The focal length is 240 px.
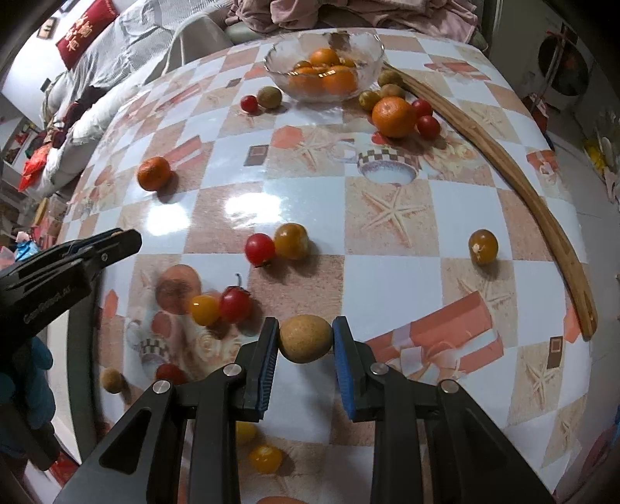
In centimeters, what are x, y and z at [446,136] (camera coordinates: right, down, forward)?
(13.0, -11.7, 16.6)

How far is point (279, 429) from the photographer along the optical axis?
13.0 centimetres

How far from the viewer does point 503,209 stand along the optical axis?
0.138 m

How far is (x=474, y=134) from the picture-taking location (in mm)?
149

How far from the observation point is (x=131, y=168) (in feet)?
0.811

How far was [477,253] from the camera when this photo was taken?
123 millimetres

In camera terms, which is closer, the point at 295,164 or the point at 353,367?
the point at 353,367

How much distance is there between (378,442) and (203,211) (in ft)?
0.660

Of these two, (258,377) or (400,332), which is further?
(400,332)

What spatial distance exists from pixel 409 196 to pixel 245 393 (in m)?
0.160

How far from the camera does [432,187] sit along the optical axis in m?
0.156

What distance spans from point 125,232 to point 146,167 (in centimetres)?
9.9

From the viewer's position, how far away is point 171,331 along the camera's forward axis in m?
0.165

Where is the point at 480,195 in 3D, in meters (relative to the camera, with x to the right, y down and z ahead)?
(0.140, -0.055, 0.146)

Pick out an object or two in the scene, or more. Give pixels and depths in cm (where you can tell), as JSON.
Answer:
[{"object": "curved wooden stick", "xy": [523, 186]}, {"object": "tan kiwi", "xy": [306, 338], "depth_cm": 10.4}]

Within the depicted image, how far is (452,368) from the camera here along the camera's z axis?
0.119 meters

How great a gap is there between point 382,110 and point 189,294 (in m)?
0.213

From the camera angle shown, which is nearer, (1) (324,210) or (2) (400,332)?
(2) (400,332)
